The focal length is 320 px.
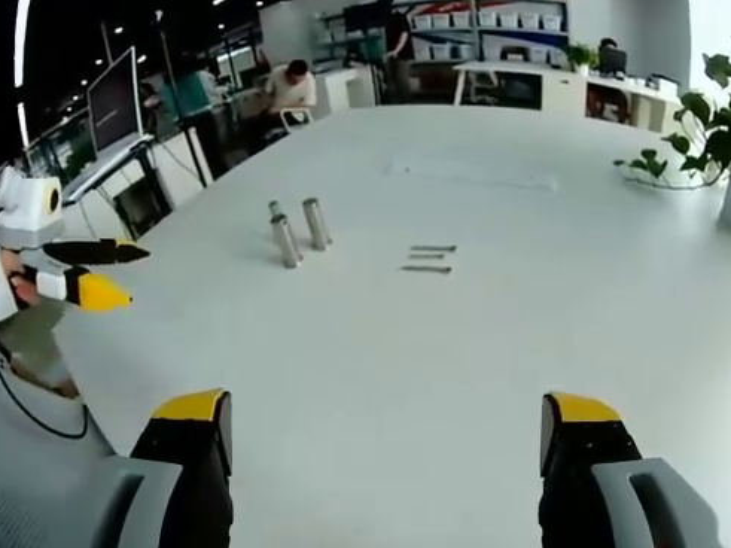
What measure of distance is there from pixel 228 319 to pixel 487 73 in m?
4.722

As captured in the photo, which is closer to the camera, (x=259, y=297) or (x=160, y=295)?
(x=259, y=297)

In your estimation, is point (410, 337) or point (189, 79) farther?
point (189, 79)

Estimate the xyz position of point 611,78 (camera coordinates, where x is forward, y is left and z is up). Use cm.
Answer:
(209.7, -264.1, 205.6)

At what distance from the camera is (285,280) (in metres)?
0.359

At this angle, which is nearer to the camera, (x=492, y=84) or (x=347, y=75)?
(x=347, y=75)

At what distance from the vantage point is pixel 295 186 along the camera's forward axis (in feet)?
1.857

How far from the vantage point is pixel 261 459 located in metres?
0.200

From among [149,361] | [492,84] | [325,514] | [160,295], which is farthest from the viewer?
[492,84]

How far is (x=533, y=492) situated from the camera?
0.149 m

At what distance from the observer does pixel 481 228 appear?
1.231 feet

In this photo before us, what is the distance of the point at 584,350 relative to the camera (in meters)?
0.219

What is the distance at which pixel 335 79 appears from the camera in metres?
3.146

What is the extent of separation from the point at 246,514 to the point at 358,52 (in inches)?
177.73

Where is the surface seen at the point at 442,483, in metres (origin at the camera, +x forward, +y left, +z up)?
(0.171, -0.050, -0.140)

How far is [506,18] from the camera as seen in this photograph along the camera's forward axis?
3353 mm

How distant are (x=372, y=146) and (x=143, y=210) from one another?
2.556 meters

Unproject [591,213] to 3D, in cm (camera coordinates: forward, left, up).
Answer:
(36.3, -32.6, 8.2)

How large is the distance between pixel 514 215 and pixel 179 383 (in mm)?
448

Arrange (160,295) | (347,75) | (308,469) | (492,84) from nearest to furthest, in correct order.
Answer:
(308,469)
(160,295)
(347,75)
(492,84)

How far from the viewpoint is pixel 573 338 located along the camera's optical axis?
0.232 meters

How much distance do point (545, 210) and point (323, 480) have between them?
41.5 cm

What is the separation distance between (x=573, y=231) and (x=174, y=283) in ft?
1.798
